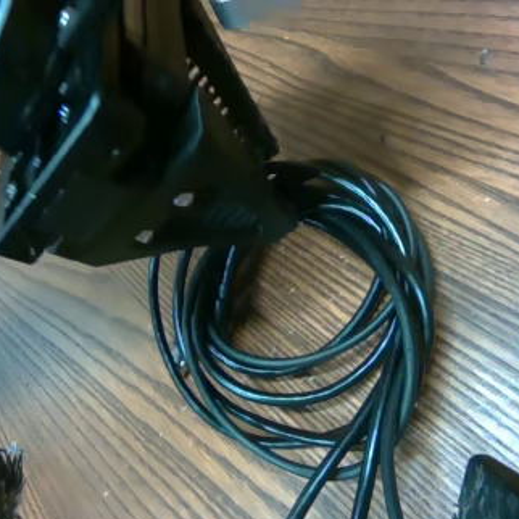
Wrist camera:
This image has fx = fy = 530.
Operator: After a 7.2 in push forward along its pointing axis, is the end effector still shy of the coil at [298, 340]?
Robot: no
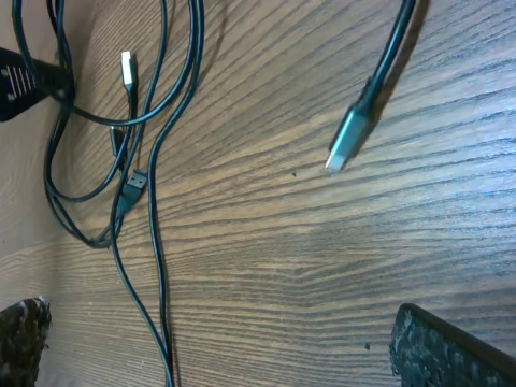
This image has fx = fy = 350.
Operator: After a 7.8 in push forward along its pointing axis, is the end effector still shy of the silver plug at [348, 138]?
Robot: no
